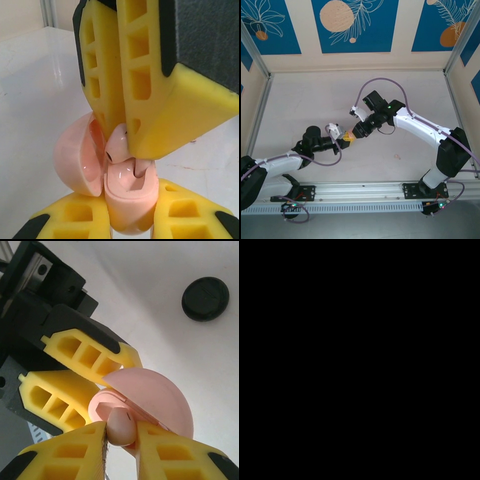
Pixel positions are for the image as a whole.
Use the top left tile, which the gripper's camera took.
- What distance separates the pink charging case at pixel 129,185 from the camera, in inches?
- ~2.9 inches
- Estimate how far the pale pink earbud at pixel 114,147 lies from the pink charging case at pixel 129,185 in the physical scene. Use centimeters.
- ~1.6 centimeters
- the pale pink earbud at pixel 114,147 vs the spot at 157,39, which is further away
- the pale pink earbud at pixel 114,147
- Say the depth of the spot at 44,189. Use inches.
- ~9.5 inches
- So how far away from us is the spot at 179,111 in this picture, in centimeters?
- ~5.4 centimeters
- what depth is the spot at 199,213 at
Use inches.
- ~2.5 inches
